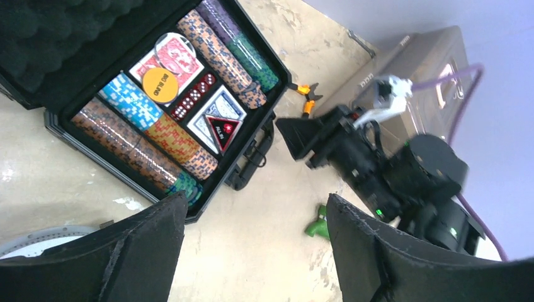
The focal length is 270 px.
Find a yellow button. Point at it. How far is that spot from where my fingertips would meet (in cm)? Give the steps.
Where the fingertips would meet: at (256, 197), depth: about 14.8 cm
Yellow button: at (160, 82), depth: about 36.5 cm
Forward = object depth - fingertip depth = 36.5 - 14.8 = 21.7 cm
Right of the fingertips: about -14.2 cm
Down from the fingertips: about -12.1 cm
Straight-line distance = sqrt(forward^2 + right^2 + down^2) = sqrt(21.7^2 + (-14.2)^2 + (-12.1)^2) = 28.6 cm
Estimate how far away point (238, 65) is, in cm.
43.4
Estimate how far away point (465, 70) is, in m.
0.67
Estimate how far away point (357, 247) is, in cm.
9.5
